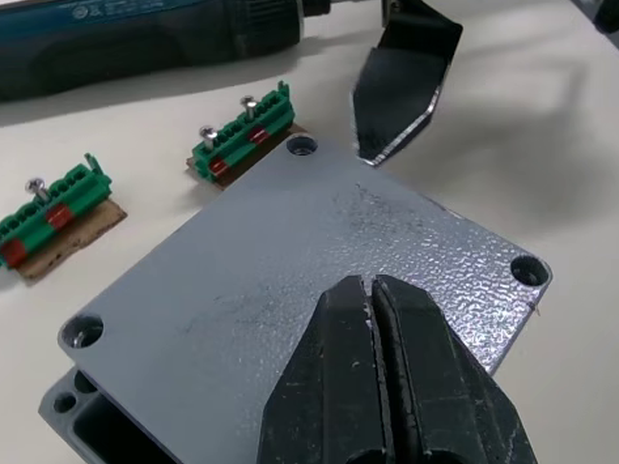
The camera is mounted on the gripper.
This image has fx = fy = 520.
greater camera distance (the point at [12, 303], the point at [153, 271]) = point at [12, 303]
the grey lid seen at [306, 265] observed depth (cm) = 11.3
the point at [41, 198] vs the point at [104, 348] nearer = point at [104, 348]
